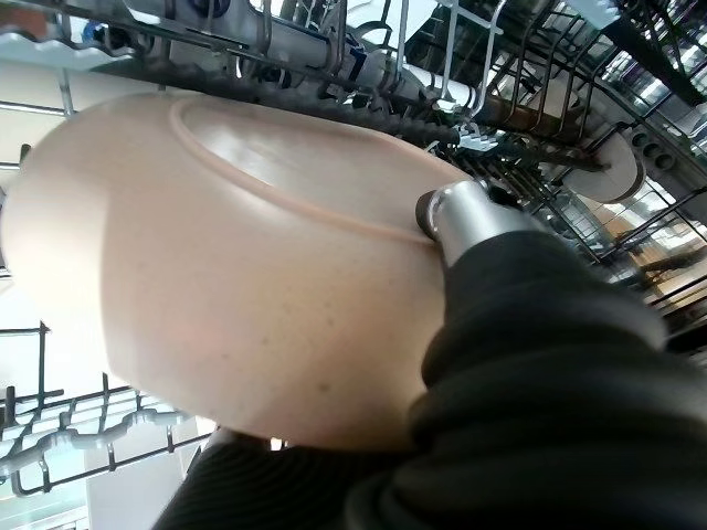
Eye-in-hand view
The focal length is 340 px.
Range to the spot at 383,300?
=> That's 8.3 centimetres.
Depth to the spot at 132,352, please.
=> Estimated at 7.7 centimetres.
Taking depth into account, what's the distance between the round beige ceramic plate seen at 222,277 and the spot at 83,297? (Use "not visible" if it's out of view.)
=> 3.4 centimetres or so.
